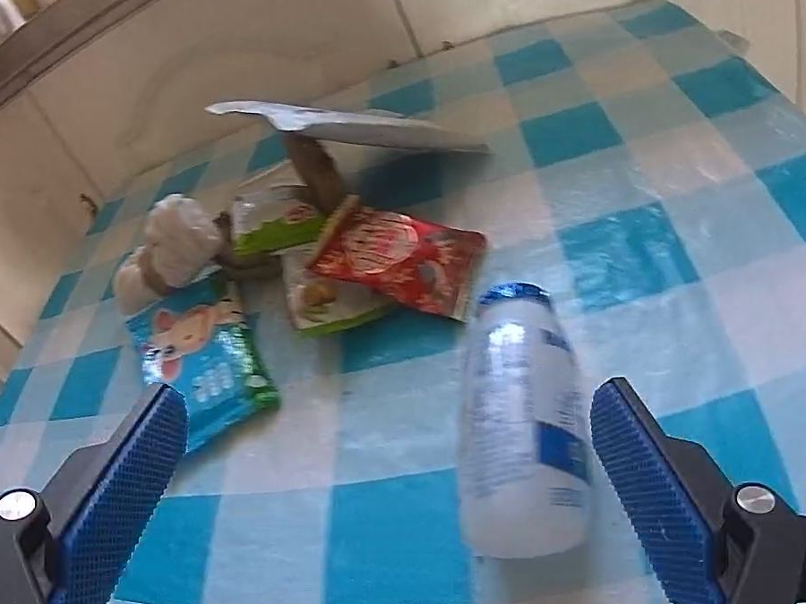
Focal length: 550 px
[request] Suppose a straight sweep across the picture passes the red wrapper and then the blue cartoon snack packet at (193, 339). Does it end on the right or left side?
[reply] Left.
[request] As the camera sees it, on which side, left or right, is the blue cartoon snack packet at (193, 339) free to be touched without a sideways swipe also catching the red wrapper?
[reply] Left.
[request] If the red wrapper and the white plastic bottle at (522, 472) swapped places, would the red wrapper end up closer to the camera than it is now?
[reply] Yes.
